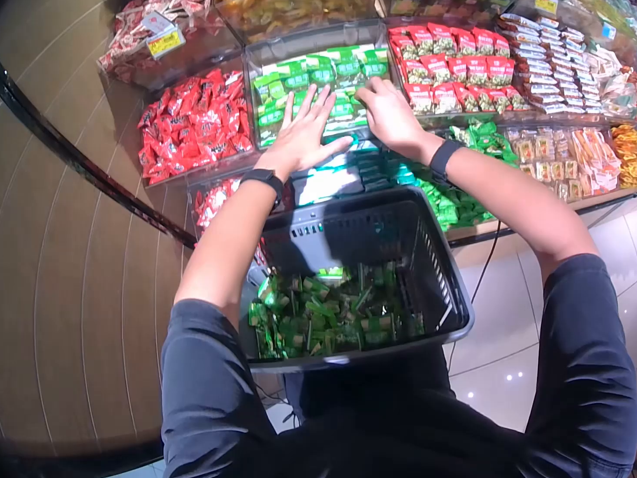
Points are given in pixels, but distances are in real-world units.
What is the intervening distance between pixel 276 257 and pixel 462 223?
0.47 meters

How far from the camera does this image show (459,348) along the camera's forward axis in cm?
98.0

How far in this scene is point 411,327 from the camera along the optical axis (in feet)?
1.81

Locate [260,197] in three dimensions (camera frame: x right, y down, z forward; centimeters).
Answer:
(-7.4, -5.3, 33.3)

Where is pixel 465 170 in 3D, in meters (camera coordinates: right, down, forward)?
(0.182, -0.086, 0.291)

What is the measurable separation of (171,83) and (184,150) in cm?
21.3

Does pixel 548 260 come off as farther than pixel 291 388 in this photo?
No

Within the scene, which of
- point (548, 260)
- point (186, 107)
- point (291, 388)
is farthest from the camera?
point (291, 388)

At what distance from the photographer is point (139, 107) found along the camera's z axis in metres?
0.49

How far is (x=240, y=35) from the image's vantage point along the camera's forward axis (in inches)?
16.78

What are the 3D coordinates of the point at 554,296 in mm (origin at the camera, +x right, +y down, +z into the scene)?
(224, 58, 177)

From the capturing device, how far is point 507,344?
889 mm

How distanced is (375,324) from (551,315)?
16.01 inches

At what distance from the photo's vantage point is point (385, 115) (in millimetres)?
369

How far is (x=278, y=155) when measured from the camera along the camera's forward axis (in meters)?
0.39

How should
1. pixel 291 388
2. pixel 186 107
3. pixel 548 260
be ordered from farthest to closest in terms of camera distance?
pixel 291 388 → pixel 186 107 → pixel 548 260

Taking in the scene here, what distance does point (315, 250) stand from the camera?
0.65 metres

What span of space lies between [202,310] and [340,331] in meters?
0.41

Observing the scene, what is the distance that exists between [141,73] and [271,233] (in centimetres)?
51.0

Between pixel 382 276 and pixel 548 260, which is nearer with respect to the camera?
pixel 548 260

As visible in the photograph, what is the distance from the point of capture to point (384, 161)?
0.57 metres

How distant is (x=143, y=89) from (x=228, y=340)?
64.6 cm
